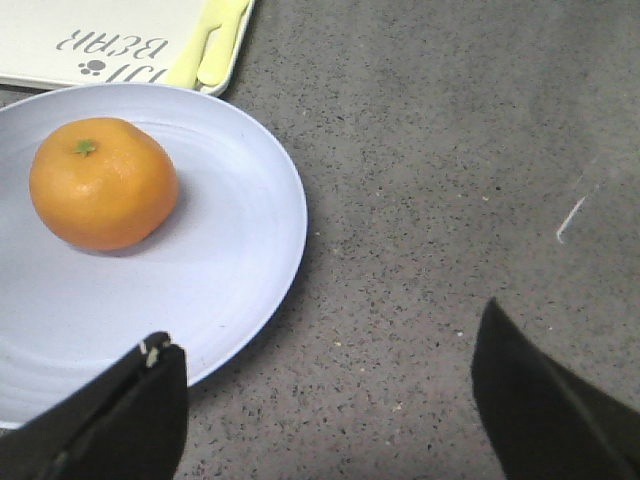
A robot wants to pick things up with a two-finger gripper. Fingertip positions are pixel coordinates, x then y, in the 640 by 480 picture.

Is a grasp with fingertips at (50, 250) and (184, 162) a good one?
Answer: Yes

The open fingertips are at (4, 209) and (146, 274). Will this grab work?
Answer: No

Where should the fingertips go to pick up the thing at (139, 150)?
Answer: [[21, 218], [187, 166]]

